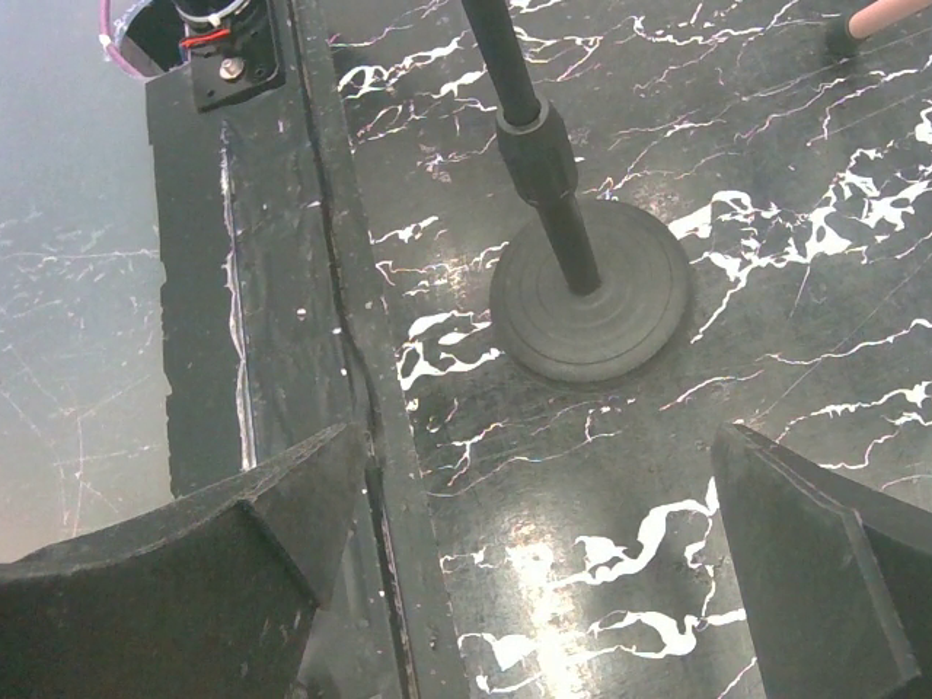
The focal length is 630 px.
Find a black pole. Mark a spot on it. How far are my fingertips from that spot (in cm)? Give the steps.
Where the fingertips would meet: at (536, 437), depth ≈ 14.9 cm
Black pole: at (536, 149), depth ≈ 21.3 cm
Ahead = object depth - fingertip depth = 21.3 - 14.9 = 6.4 cm
Right of the fingertips ≈ -0.1 cm
Down from the fingertips ≈ -8.9 cm
Total distance = sqrt(ahead^2 + right^2 + down^2) = sqrt(6.4^2 + (-0.1)^2 + (-8.9)^2) = 11.0 cm
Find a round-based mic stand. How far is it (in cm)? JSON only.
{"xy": [591, 299], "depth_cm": 32.4}
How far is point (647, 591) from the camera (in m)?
0.292
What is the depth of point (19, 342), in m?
0.429
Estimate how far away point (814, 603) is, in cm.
9.4
